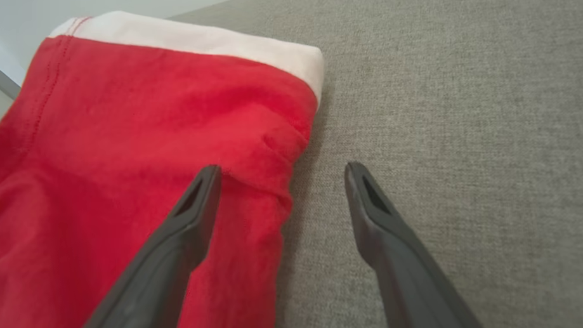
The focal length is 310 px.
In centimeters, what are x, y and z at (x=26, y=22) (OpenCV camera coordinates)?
(-60.7, -32.4, 69.2)

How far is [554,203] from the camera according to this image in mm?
92

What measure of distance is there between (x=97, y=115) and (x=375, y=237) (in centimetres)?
14.0

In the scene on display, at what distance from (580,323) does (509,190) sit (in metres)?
0.041

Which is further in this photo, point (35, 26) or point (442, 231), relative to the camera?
point (35, 26)

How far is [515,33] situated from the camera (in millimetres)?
136

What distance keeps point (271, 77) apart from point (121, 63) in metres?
0.076

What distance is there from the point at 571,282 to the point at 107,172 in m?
0.169

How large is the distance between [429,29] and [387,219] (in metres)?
0.123

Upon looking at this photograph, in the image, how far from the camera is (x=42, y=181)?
0.144 metres

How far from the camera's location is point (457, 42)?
14.7 cm

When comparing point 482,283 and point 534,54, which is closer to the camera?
point 482,283

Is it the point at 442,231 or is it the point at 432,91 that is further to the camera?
the point at 432,91

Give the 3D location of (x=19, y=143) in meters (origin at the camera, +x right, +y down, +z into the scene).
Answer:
(-0.139, -0.011, 0.155)

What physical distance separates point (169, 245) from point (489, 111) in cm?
12.0

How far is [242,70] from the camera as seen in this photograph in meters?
0.135

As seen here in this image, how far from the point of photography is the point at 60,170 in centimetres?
14.6

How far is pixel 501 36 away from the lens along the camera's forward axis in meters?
0.139

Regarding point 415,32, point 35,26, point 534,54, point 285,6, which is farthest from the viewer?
point 35,26

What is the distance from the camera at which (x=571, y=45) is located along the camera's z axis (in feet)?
0.396

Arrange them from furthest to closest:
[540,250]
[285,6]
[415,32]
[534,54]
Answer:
[285,6] → [415,32] → [534,54] → [540,250]

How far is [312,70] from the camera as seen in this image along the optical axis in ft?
0.470

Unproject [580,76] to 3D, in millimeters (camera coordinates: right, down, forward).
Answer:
(108, -33, 111)
